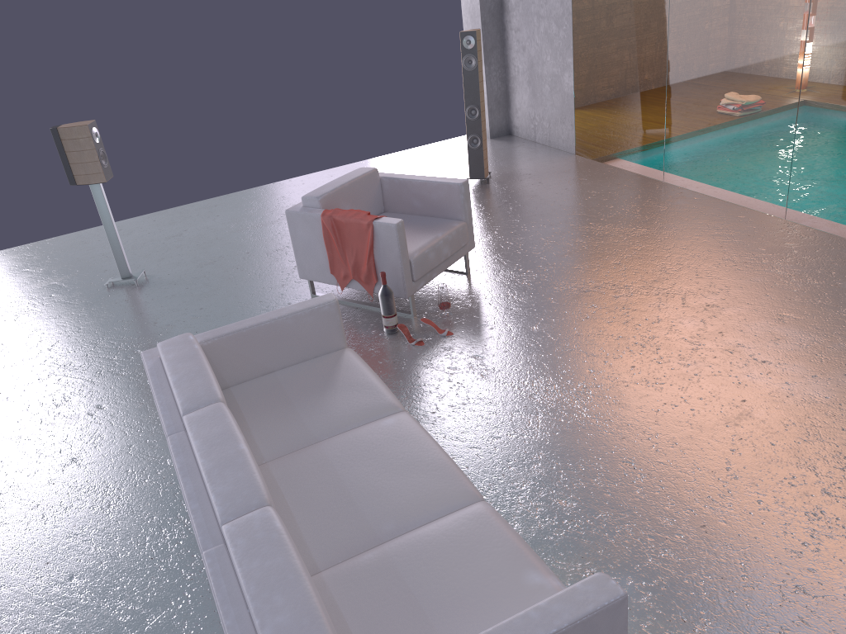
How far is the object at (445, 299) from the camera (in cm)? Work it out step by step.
Opposite edges: (442, 282), (445, 316)
Real size ≈ 23.0 cm
Size in the image = √((445 − 442)² + (316 − 282)²) = 34 px
Focal length ≈ 730 px
Depth = focal length × real size / size in the image = 730 × 23.0 / 34 = 493.8 cm
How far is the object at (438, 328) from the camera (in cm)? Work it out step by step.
Opposite edges: (420, 318), (452, 335)
Real size ≈ 24.1 cm
Size in the image = √((452 − 420)² + (335 − 318)²) = 36 px
Depth = focal length × real size / size in the image = 730 × 24.1 / 36 = 488.7 cm
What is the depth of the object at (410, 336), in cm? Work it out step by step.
Opposite edges: (398, 323), (423, 345)
Real size ≈ 21.8 cm
Size in the image = √((423 − 398)² + (345 − 323)²) = 33 px
Depth = focal length × real size / size in the image = 730 × 21.8 / 33 = 482.2 cm
